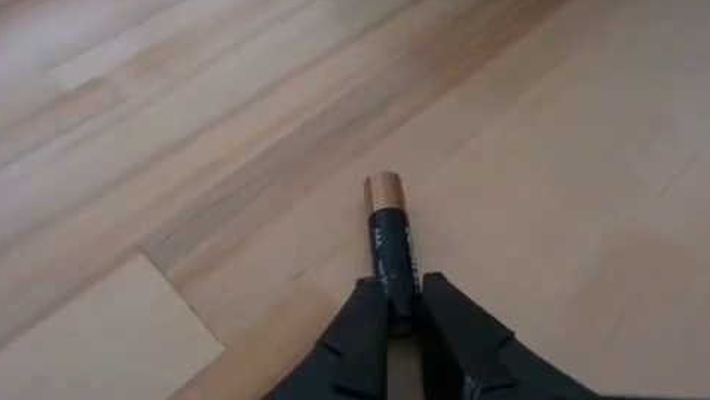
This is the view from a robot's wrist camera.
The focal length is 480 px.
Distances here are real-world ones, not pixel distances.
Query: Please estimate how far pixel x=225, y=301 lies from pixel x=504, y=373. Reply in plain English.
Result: Close to 67mm.
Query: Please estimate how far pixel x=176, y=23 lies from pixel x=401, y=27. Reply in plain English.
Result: Close to 90mm.
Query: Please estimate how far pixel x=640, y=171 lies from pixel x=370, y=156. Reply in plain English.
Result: Close to 67mm.
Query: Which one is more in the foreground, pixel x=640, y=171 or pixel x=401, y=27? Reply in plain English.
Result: pixel x=640, y=171
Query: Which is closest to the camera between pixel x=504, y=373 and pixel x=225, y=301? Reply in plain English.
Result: It's pixel x=504, y=373.
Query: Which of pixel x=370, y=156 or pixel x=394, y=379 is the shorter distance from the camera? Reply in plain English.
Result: I'd say pixel x=394, y=379.
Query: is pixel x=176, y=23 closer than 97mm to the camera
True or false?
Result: false
